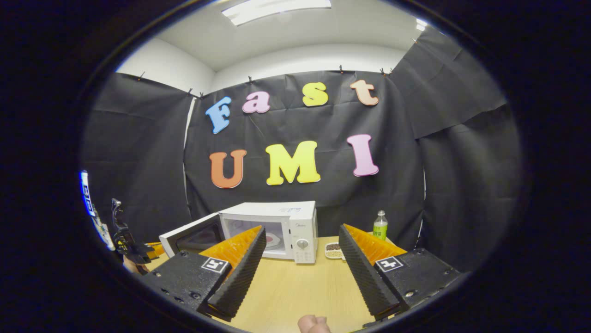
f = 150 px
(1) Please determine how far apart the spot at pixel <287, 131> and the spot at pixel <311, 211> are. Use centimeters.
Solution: about 64.6 cm
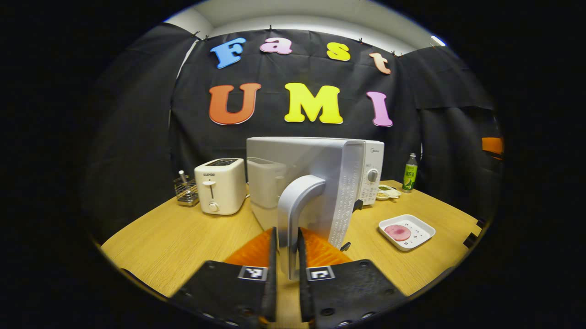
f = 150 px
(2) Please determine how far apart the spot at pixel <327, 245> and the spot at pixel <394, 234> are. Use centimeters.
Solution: about 29.3 cm
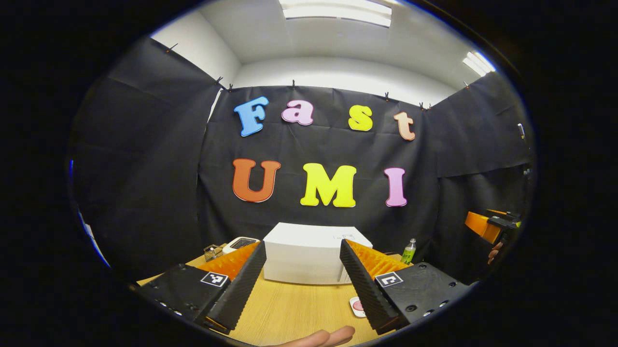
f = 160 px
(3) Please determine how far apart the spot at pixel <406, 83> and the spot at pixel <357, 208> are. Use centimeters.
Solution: about 141.3 cm
